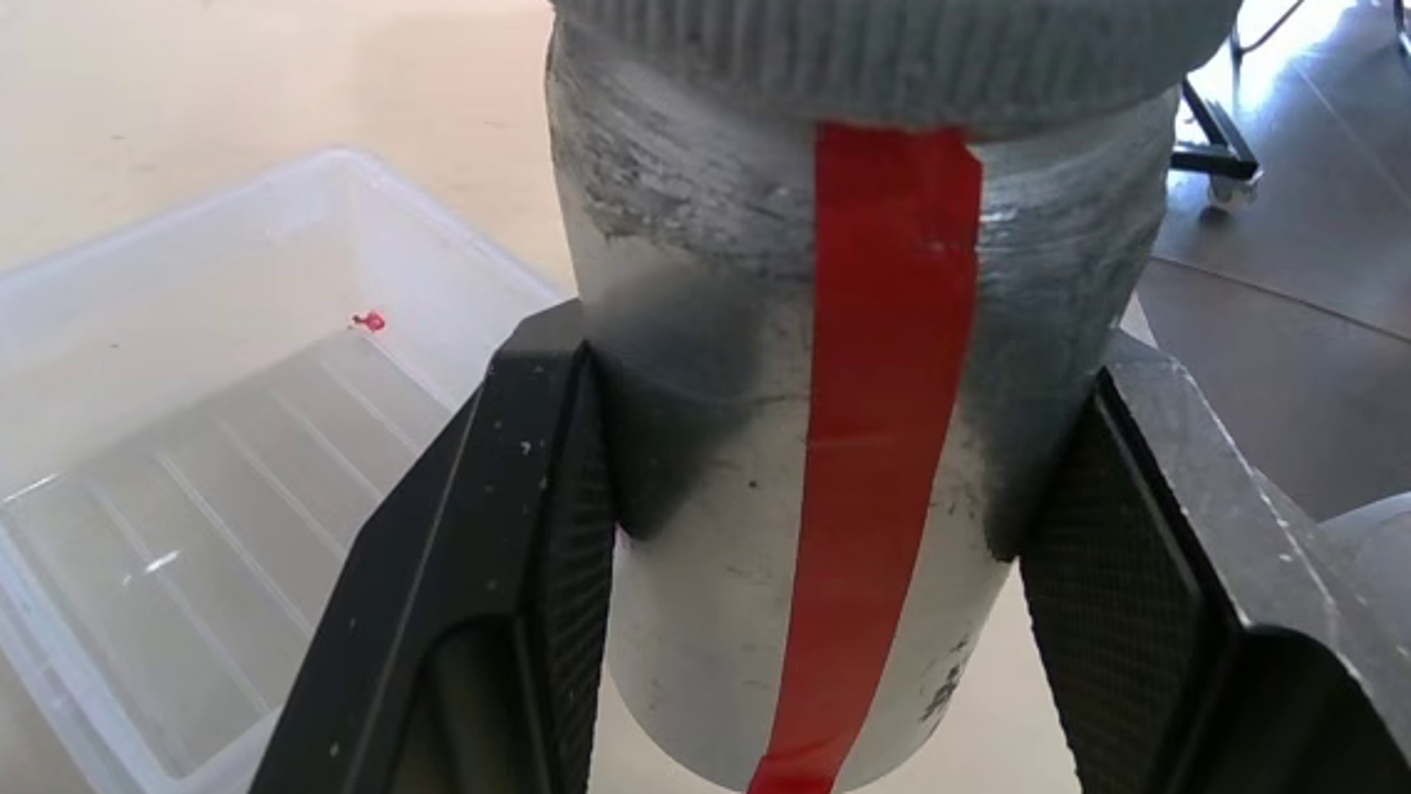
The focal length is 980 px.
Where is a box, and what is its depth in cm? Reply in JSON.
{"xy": [172, 559], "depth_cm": 18.0}
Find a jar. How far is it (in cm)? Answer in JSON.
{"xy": [841, 485], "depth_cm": 6.8}
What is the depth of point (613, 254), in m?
0.07
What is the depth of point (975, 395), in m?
0.06
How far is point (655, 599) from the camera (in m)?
0.09
